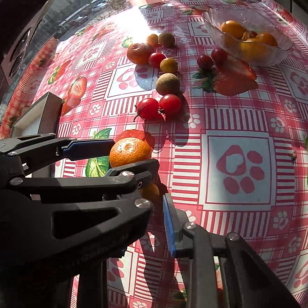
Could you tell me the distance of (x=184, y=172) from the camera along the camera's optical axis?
0.423 feet

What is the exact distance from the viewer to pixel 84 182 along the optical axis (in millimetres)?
62

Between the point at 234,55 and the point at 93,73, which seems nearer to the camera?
the point at 234,55

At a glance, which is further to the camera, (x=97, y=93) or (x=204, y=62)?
(x=97, y=93)

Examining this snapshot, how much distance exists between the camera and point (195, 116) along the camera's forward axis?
0.139 meters

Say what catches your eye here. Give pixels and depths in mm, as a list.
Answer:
- mandarin (130, 152): 116 mm
- small yellow tomato (152, 192): 116 mm
- brown fruit (167, 83): 135 mm

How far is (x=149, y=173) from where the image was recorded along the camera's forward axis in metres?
0.107

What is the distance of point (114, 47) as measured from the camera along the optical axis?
22.7 centimetres

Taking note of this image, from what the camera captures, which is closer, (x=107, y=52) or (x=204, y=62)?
(x=204, y=62)

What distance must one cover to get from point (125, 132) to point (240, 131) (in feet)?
0.397

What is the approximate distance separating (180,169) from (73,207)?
10.1 cm

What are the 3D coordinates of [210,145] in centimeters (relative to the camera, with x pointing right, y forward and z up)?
(5.2, 12.7, 0.9)

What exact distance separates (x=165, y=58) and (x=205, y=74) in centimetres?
5.4

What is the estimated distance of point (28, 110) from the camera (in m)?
0.224

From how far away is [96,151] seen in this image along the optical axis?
12.9 centimetres

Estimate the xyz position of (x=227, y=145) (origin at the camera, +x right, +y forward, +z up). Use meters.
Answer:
(0.067, 0.122, 0.009)

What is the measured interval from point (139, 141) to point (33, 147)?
88mm

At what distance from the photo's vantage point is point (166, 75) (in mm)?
136
